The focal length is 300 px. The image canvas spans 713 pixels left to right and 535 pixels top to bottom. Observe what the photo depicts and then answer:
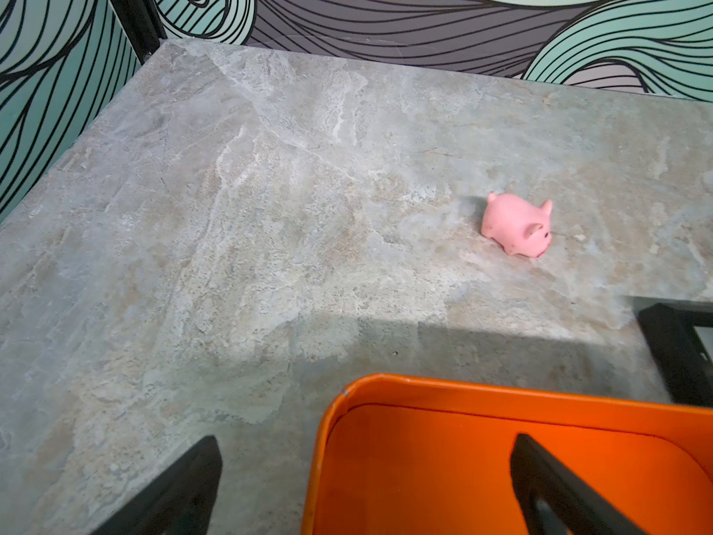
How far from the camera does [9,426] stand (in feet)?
0.458

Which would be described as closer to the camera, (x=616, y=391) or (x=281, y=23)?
(x=616, y=391)

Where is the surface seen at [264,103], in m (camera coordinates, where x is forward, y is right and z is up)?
(0.284, -0.084, 0.140)

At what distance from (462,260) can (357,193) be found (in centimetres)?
8.9

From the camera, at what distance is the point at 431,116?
287mm

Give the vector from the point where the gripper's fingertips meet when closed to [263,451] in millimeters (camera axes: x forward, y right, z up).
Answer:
(45, -45, -26)

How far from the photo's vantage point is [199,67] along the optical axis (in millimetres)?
310

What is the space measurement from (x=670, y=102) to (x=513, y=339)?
36.5 cm

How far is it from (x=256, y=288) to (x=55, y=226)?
0.457 feet

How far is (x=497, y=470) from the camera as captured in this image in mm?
133

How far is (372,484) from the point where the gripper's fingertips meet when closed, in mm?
51

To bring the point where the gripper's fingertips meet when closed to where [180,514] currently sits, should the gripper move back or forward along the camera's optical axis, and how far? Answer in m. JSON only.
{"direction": "back", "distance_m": 0.020}

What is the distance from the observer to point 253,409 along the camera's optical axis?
0.482 feet

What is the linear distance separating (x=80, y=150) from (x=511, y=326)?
0.330 metres

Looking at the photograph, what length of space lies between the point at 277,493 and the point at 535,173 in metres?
0.277

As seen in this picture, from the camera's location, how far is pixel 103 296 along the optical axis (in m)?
0.176

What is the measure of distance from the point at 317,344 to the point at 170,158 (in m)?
0.183

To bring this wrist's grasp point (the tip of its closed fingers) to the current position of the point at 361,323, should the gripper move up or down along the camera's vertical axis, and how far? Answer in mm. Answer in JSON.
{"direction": "up", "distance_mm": 23}

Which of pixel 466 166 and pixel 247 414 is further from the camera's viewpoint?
pixel 466 166

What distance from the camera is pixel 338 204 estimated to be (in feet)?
0.727

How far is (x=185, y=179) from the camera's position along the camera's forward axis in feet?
0.748

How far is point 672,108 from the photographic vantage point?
320mm

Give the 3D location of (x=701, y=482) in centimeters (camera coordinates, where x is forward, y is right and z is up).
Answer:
(13.3, 16.2, -9.4)

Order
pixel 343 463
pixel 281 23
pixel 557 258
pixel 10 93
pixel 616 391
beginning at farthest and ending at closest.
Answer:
pixel 281 23 → pixel 10 93 → pixel 557 258 → pixel 616 391 → pixel 343 463

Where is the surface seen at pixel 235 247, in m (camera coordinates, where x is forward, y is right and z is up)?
(0.197, -0.078, 0.012)

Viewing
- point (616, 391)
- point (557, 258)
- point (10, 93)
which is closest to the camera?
point (616, 391)

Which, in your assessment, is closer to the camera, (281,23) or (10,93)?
(10,93)
